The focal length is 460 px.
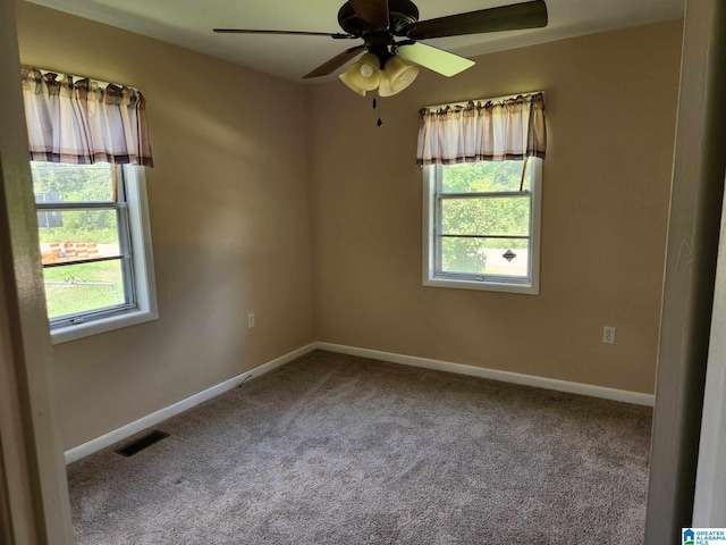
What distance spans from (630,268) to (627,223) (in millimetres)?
299

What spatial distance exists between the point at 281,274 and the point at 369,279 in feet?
2.51

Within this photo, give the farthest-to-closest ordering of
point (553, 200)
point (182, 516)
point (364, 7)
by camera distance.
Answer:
point (553, 200) → point (182, 516) → point (364, 7)

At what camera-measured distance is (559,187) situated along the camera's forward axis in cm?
319

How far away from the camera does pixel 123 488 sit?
232cm

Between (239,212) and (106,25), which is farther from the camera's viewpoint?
(239,212)

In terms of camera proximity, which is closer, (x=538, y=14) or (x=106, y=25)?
(x=538, y=14)

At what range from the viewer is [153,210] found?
2.93 metres

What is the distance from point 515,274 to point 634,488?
5.32ft

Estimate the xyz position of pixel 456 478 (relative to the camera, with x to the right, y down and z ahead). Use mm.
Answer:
(477, 1050, 2359)

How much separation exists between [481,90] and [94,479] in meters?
3.42

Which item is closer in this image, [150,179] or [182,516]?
[182,516]

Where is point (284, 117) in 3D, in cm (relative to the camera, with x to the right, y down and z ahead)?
(-67, -131, 391)

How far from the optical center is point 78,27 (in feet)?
8.19

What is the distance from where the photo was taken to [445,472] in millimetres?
2412

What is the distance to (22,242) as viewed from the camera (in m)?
0.56

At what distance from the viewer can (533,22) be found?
186 cm

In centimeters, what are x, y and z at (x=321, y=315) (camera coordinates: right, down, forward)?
(-40, 41, 441)

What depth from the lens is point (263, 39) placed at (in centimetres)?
298

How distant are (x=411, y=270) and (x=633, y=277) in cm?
160

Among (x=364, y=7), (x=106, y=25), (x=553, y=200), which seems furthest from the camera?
(x=553, y=200)

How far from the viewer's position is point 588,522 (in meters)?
2.01

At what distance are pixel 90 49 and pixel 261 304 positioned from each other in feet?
6.81
